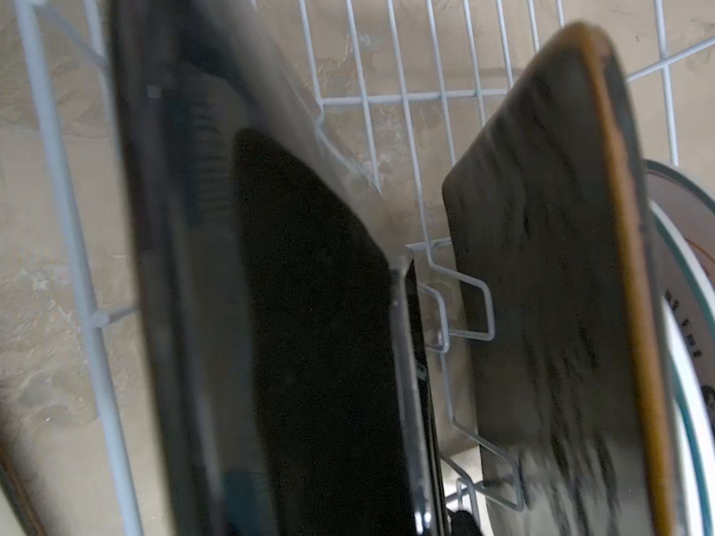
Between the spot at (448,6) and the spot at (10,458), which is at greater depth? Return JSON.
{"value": "spot at (448,6)"}
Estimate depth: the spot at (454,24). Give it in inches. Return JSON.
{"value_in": 11.5}
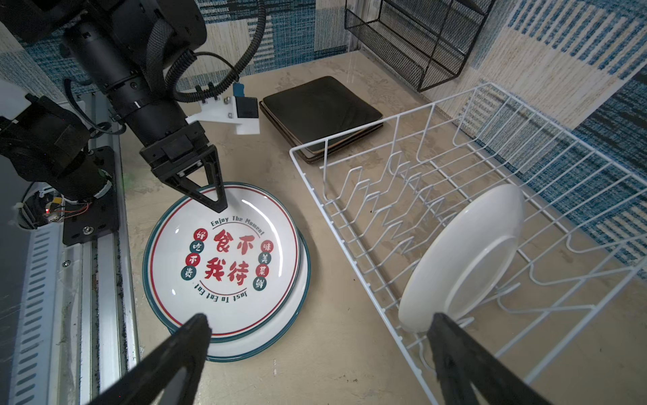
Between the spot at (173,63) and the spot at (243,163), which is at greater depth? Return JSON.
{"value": "spot at (243,163)"}
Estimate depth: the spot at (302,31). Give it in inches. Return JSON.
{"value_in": 27.7}
